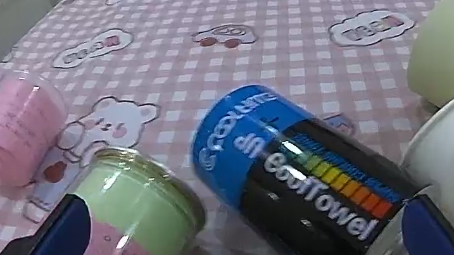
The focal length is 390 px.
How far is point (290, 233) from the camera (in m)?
0.149
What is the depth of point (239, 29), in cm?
40.0
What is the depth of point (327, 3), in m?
0.425
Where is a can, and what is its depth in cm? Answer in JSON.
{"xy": [318, 195], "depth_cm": 14.5}
